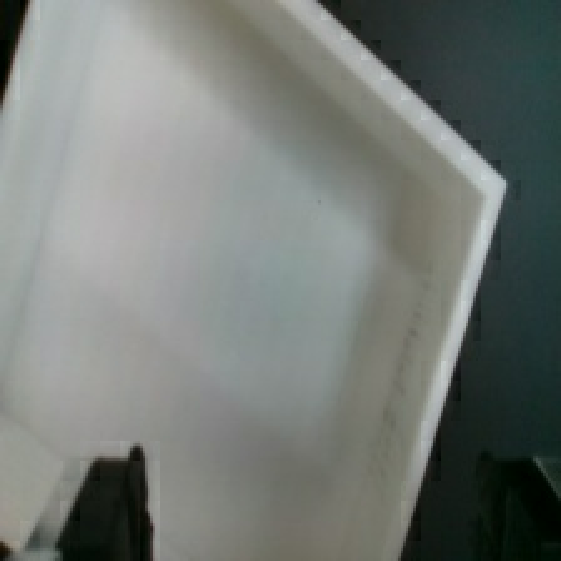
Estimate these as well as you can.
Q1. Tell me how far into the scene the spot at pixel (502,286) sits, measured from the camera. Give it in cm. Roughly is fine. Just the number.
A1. 15

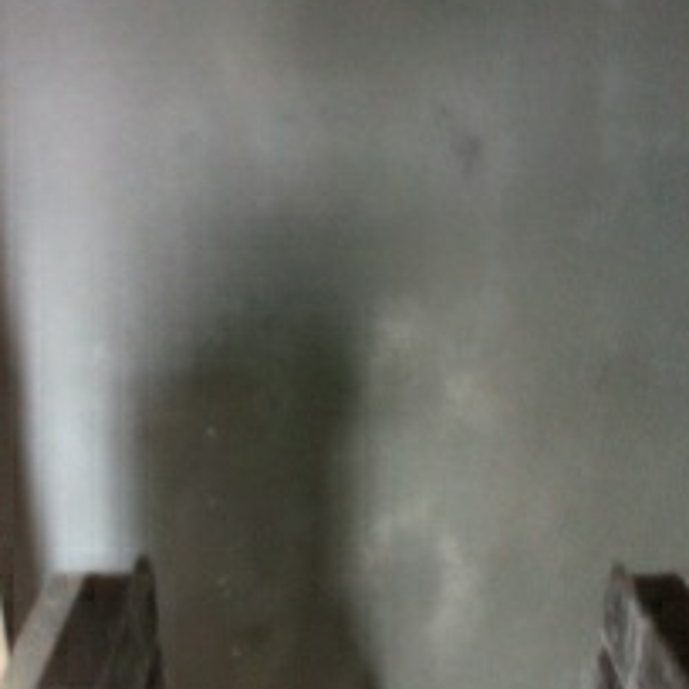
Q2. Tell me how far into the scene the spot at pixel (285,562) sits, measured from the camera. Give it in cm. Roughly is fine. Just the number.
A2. 15

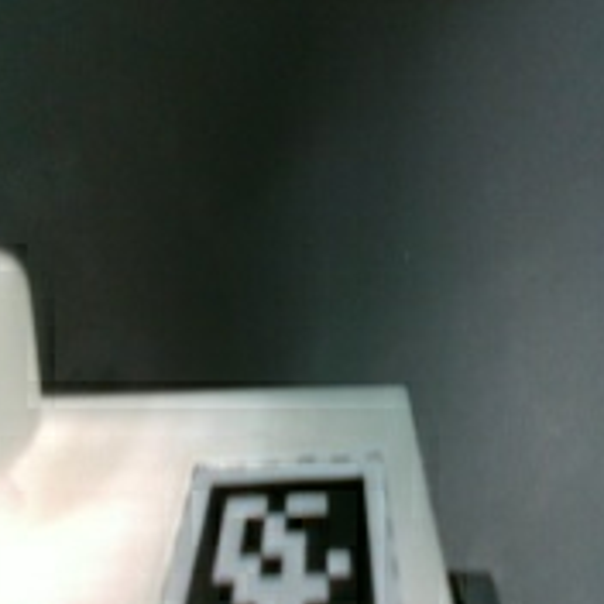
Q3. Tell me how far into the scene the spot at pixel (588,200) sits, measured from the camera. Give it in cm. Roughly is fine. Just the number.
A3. 13

